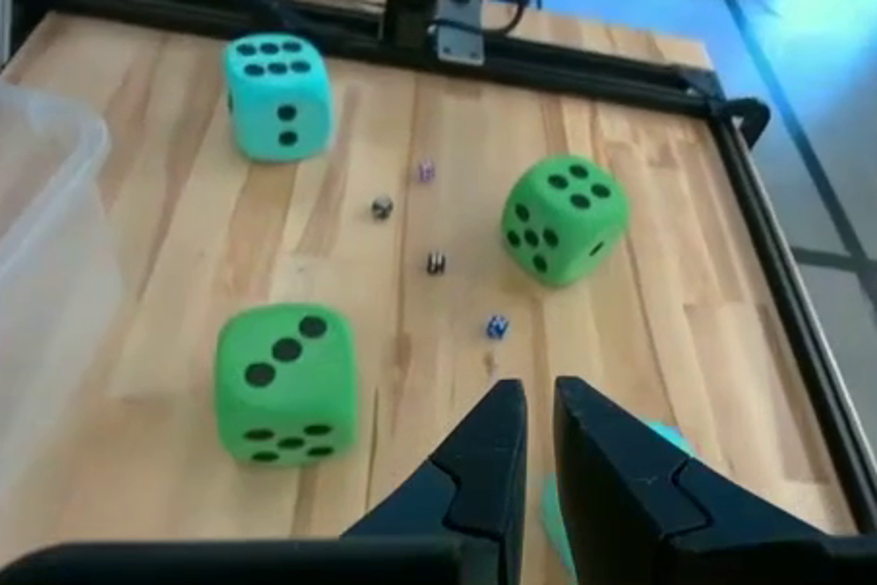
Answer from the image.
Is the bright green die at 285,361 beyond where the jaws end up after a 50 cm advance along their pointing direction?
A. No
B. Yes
A
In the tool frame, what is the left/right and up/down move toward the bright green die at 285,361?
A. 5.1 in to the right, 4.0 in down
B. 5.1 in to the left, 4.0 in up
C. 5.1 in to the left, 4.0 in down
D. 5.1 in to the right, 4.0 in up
C
